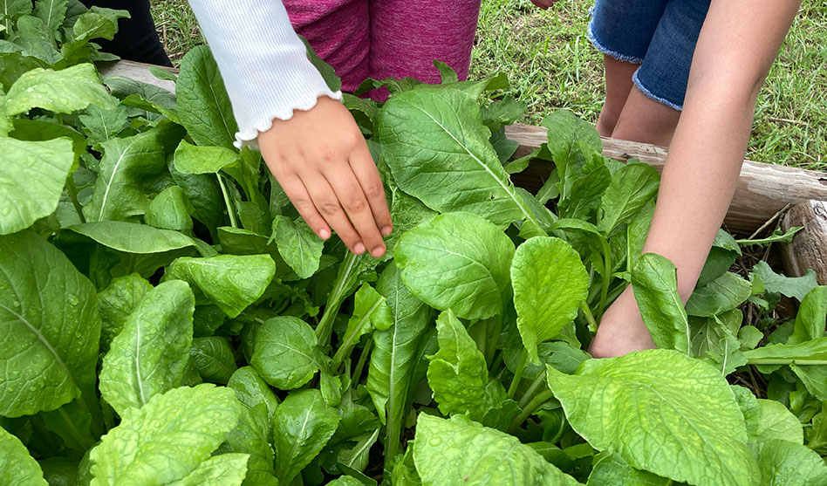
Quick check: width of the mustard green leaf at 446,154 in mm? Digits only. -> 95
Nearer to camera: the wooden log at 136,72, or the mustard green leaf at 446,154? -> mustard green leaf
